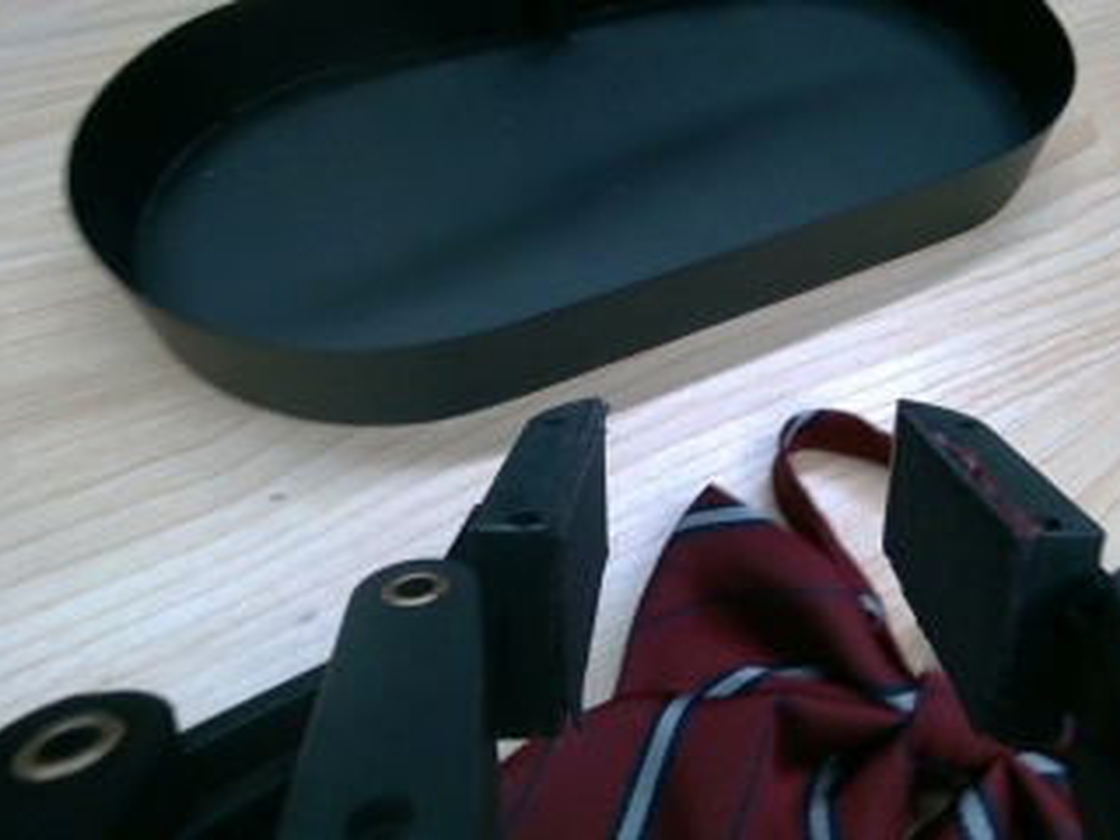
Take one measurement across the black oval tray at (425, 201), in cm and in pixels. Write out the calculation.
True size ≈ 24.8 cm
Edge pixels: (75, 211), (992, 211)
Size in the image = 992 - 75 = 917 px
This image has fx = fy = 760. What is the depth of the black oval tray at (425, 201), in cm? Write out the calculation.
Depth = focal length × true size / size in the image = 760 × 24.8 / 917 = 20.6 cm
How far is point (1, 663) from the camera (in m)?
0.150
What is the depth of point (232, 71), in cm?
23.2
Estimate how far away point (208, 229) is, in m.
0.214
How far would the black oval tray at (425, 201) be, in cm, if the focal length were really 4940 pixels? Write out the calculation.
Depth = focal length × true size / size in the image = 4940 × 24.8 / 917 = 133.6 cm
